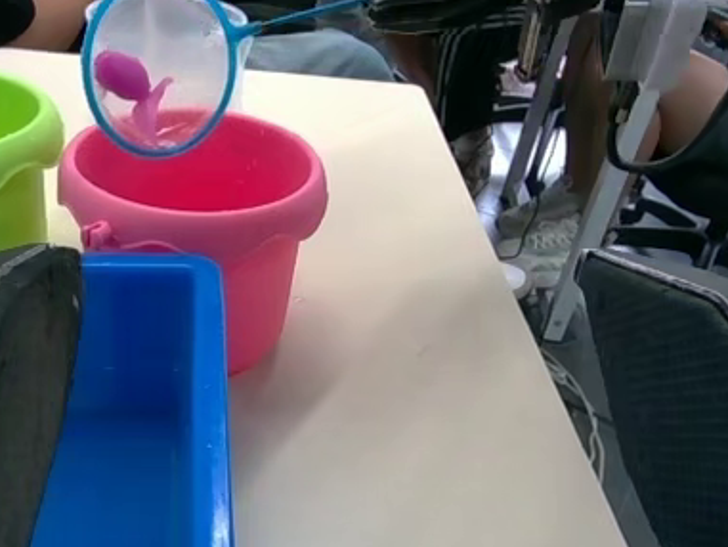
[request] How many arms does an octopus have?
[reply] Eight
[request] How far are the point at (432, 205) and the pink fish at pixel (127, 79) from each other? Measure in mm. Digits only.
[reply] 210
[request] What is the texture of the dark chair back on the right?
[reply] A fine woven mesh
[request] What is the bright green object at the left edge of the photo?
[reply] It looks like a plastic bucket, only partly in view.
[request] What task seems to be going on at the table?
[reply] Scooping a toy with a net
[request] what is distance of the pink fish at pixel (127, 79) to the camera
Measure in mm. Digits only.
[reply] 300
[request] I need the depth offset of the point at (107, 245) relative to the point at (650, 429), please. Measure in mm. Digits only.
[reply] 182
